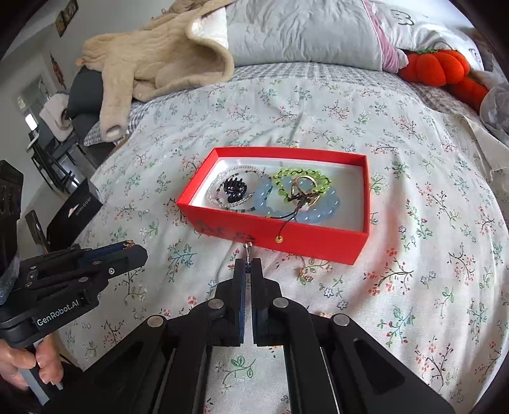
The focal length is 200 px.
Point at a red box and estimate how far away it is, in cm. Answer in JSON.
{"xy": [318, 242], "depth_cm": 15.1}
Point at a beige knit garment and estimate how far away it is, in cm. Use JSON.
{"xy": [158, 59], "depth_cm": 67.0}
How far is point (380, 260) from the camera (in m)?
0.157
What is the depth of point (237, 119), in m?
0.414
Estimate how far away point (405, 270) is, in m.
0.141
